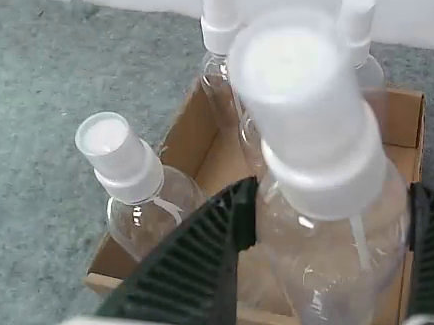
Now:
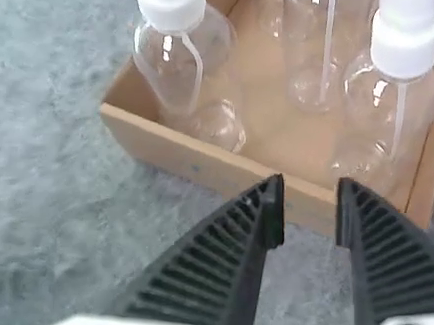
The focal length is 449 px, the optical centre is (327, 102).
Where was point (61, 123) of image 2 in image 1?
[58, 296]
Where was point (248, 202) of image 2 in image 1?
on the gripper
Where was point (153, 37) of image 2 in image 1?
[123, 209]
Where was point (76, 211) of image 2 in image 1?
out of view
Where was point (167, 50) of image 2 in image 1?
[138, 216]
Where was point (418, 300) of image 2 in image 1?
on the gripper
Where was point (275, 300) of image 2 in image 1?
out of view
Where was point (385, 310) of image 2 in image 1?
on the gripper
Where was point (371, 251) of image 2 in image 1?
on the gripper
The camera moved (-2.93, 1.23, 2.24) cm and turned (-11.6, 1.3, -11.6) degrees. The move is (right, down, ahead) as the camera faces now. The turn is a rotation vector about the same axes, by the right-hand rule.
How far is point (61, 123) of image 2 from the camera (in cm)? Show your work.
Match in image 1: (58, 296)
Lens distortion: small
Without the rotation = (58, 296) rotated by (11.6, -1.3, 11.6) degrees = (35, 143)
Parallax in x = 35 - 61 = -26 px
Pixels from centre = 35 - 327 = -292 px
Depth = (focal length * move right - pixels from centre * move ahead) / parallax = (449 * (-2.93) - (-292) * 2.24) / (-26) = (-1315.57 - (-654.08)) / (-26) = -661.49 / (-26) = 25.4 cm
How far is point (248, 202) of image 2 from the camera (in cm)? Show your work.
Match in image 1: it moves with the camera, so can't triangulate
Depth ~ 11.4 cm
